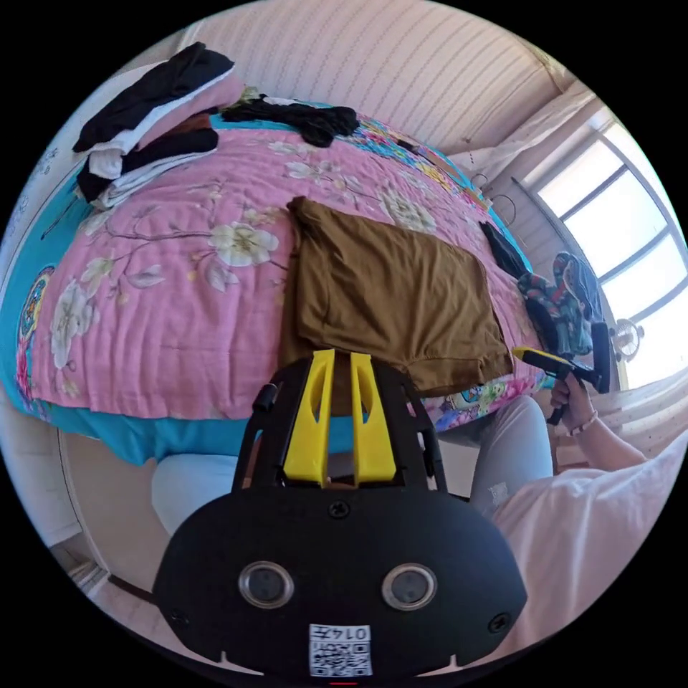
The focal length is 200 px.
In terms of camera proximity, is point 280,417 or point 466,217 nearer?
point 280,417

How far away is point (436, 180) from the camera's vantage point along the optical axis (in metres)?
0.672

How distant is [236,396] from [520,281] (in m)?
0.899

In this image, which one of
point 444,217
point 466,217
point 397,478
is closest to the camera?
point 397,478

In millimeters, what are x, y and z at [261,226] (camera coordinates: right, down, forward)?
(-122, -177, 241)

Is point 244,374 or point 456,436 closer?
point 244,374

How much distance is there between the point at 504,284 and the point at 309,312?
64.2 centimetres

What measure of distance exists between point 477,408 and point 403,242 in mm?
382

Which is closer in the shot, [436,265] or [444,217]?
[436,265]

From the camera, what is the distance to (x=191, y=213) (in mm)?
202

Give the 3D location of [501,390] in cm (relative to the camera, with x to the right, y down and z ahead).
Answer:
(36.2, 9.3, 38.7)

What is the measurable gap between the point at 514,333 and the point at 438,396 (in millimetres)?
361

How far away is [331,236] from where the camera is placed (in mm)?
257

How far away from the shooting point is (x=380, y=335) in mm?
251

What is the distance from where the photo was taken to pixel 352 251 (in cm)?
27.5

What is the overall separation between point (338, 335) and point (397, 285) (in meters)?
0.133

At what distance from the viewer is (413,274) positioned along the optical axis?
0.309m

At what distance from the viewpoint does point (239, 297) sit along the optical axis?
0.677ft

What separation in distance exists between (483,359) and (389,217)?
1.182 ft

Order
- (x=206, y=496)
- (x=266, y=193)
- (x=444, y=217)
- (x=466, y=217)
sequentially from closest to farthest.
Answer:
(x=206, y=496)
(x=266, y=193)
(x=444, y=217)
(x=466, y=217)

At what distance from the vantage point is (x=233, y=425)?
7.48 inches

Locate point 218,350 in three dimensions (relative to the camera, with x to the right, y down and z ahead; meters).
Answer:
(-0.134, -0.001, 0.186)

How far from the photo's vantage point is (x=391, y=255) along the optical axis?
0.306m
